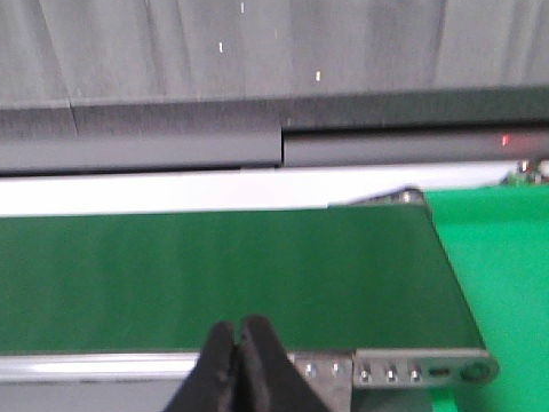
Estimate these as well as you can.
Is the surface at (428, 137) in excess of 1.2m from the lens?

No

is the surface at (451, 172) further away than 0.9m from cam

No

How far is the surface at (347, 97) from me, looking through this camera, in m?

Estimated at 0.580m.

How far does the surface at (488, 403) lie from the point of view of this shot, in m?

Close to 0.378m.

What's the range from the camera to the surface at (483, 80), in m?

0.593m from the camera.

